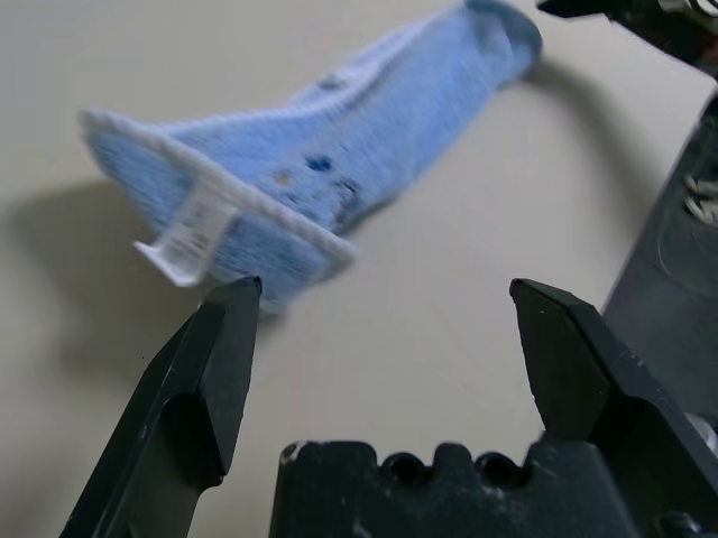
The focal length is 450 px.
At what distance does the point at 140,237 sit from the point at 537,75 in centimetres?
42.9

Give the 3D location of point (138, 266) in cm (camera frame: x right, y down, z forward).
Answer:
(-9.8, -0.2, 19.6)

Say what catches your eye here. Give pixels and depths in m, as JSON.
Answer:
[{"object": "small white label", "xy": [192, 235], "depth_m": 0.165}]

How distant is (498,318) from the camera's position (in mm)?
258

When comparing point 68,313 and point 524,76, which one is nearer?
point 68,313

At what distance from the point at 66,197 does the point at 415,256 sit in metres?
0.180

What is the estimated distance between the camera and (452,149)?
1.105ft

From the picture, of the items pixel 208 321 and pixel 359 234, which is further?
pixel 359 234

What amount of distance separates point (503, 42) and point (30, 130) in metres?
0.378

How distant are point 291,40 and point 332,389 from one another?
282mm

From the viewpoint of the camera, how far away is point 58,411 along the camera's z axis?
15.5 cm

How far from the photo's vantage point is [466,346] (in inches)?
9.35

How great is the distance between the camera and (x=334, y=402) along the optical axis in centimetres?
19.4

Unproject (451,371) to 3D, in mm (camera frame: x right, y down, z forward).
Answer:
(47, 51, 225)

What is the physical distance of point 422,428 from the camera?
0.662 feet

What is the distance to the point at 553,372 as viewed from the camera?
10.0cm

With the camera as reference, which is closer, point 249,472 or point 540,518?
point 540,518

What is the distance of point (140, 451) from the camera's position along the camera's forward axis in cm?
6.5
